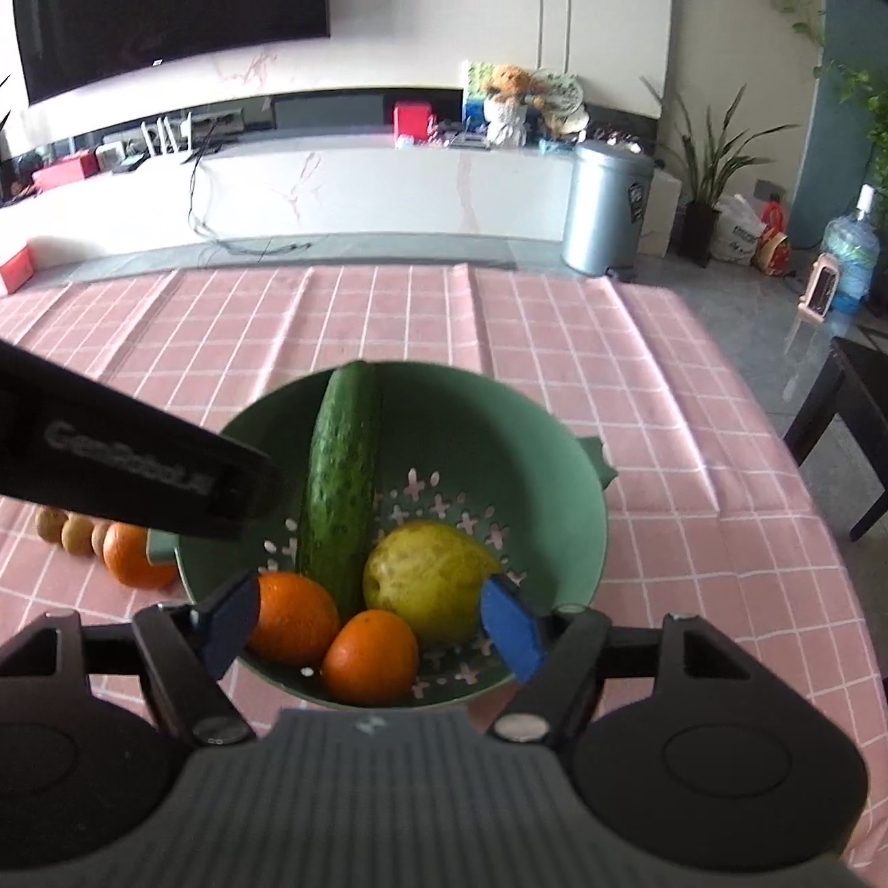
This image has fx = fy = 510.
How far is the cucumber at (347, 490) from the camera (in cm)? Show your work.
True size ≈ 3.4 cm
Opposite edges: (305, 486), (374, 493)
Size in the image = √((374 - 305)² + (493 - 486)²) = 69 px
Distance = focal length × true size / size in the image = 510 × 3.4 / 69 = 25.1 cm
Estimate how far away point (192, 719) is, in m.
0.058
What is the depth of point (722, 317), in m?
1.285
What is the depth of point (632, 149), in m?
1.290
